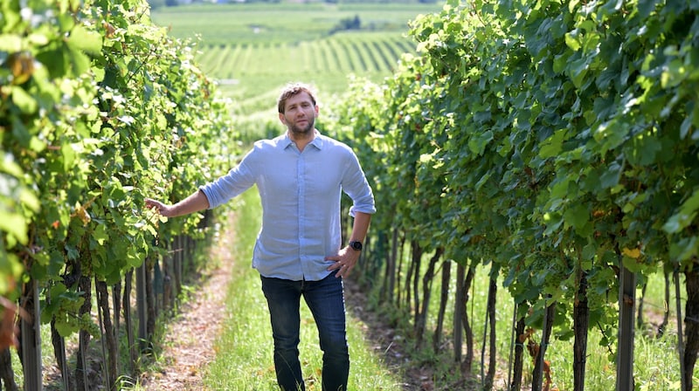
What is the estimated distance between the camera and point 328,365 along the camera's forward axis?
16.8ft

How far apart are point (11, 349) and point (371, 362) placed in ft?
8.78

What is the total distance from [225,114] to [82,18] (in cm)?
776

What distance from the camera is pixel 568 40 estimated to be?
3707mm

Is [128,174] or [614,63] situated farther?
[128,174]

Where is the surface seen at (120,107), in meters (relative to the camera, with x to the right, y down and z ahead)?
(-1.16, -0.44, 4.51)

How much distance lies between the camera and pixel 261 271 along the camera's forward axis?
520 cm

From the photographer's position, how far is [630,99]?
3260 mm

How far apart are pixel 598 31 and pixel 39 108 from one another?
2.21m

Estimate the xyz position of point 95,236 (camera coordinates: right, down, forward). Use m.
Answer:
(-1.20, 0.19, 4.21)

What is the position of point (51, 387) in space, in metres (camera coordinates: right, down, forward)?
(-2.06, 1.33, 6.18)

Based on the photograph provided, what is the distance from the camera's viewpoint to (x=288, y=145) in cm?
512

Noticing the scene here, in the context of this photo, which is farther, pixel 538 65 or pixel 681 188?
pixel 538 65

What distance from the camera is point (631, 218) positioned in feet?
11.3

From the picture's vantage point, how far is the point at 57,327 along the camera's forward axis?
14.2 feet

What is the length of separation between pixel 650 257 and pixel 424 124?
4.35 metres

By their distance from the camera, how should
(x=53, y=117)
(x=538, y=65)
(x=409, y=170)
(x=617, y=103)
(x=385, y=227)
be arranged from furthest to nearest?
(x=385, y=227), (x=409, y=170), (x=538, y=65), (x=617, y=103), (x=53, y=117)

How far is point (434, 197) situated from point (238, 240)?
8142 millimetres

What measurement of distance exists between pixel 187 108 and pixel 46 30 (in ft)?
18.4

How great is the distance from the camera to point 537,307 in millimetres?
4918

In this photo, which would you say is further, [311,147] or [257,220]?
[257,220]

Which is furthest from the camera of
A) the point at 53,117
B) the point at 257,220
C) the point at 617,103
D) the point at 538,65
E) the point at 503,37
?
the point at 257,220

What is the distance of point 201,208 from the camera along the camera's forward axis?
518cm
